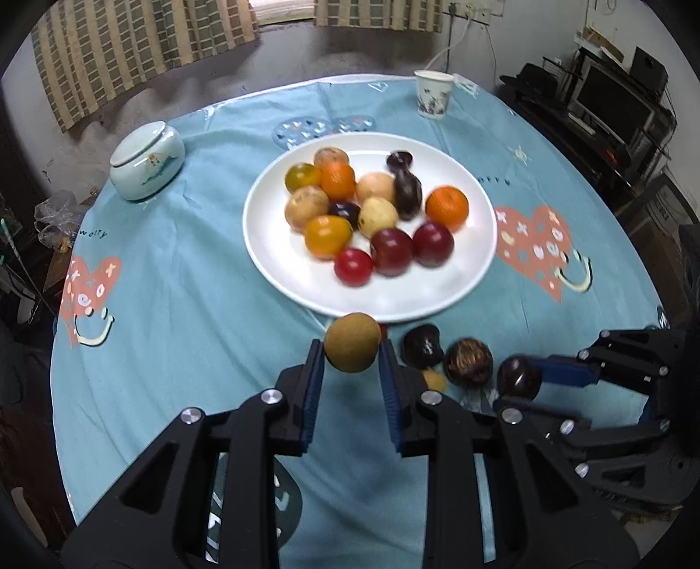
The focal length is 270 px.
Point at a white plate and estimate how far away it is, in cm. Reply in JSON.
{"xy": [473, 280], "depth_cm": 20.4}
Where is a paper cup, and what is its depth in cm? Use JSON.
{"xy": [433, 94], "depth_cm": 36.4}
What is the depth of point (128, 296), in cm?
23.0
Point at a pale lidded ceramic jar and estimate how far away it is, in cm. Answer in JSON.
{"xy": [147, 160], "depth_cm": 27.1}
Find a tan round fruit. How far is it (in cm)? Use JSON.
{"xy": [352, 342], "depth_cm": 11.3}
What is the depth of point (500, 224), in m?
0.279
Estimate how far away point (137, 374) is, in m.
0.189
